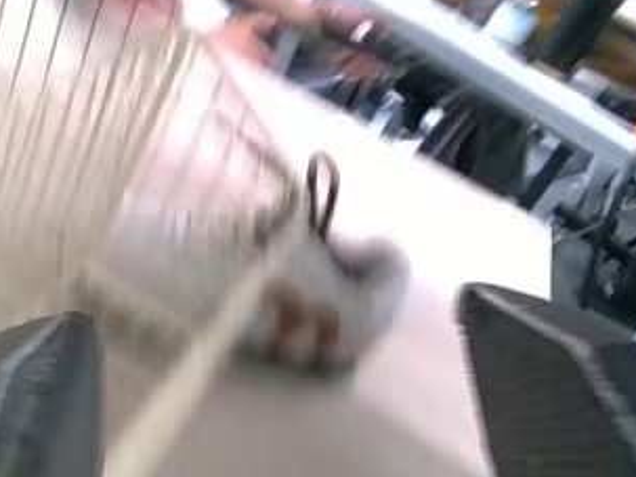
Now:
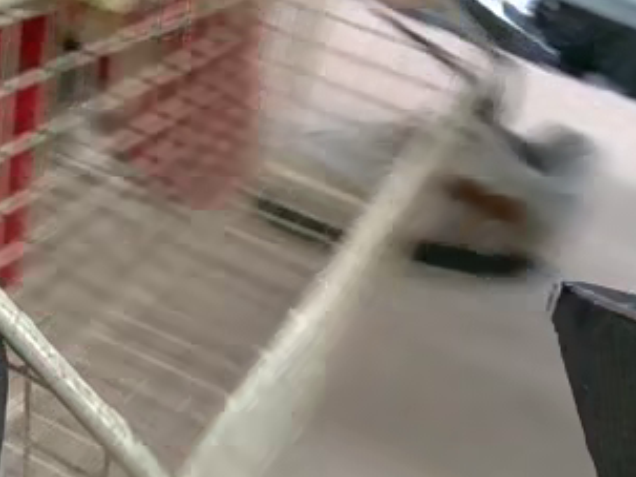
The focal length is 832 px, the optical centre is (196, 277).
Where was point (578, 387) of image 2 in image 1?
on the gripper
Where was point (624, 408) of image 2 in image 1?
on the gripper
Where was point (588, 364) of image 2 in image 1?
on the gripper
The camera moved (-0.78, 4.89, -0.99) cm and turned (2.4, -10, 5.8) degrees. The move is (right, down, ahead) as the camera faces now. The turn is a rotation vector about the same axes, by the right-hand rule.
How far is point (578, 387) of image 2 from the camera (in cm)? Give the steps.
Same point in image 1: it moves with the camera, so can't triangulate
Depth by eye ≈ 9.6 cm
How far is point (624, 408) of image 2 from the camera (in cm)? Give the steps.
Same point in image 1: it moves with the camera, so can't triangulate
Depth by eye ≈ 8.4 cm
